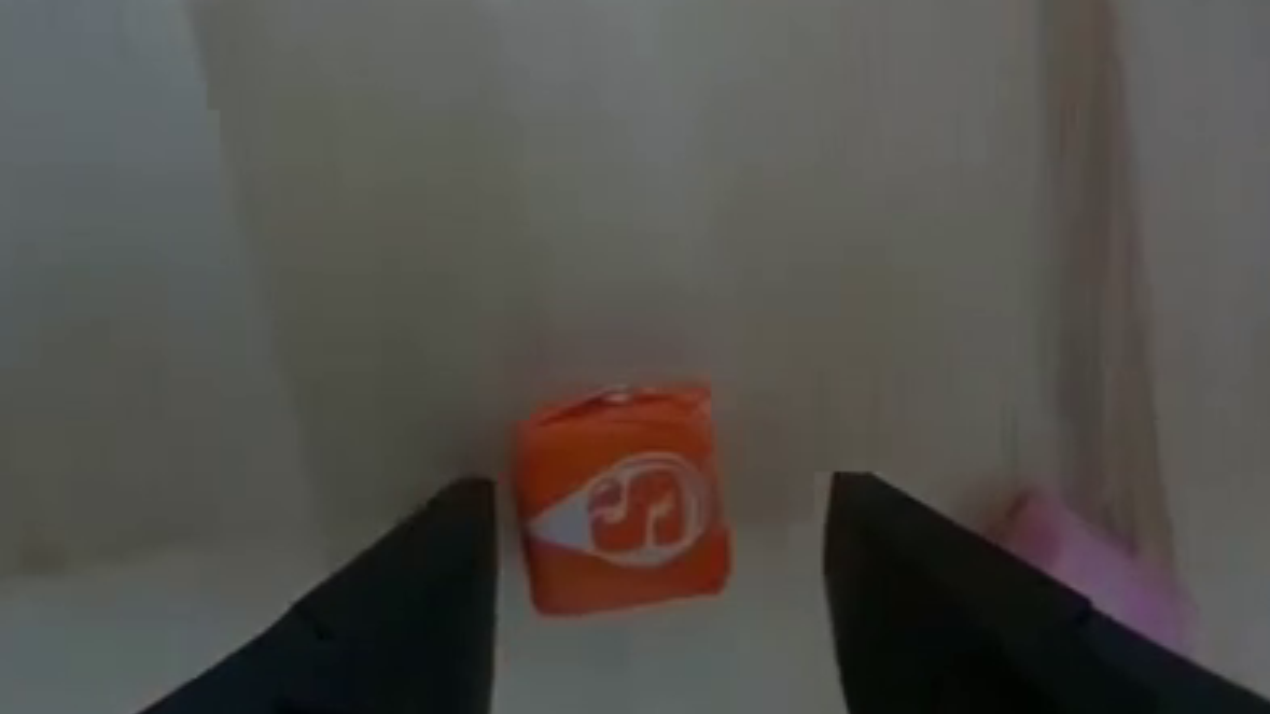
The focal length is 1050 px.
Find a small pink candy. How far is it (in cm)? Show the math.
Location: (1051, 537)
Edge pixels: (1011, 510), (1183, 625)
Span in pixels = sqrt((1183 - 1011)^2 + (625 - 510)^2) = 207 px
True span: about 2.3 cm
Distance = focal length * true span / span in pixels = 1050 * 2.3 / 207 = 11.7 cm
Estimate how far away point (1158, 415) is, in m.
0.117
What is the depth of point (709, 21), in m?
0.104
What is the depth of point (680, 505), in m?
0.104
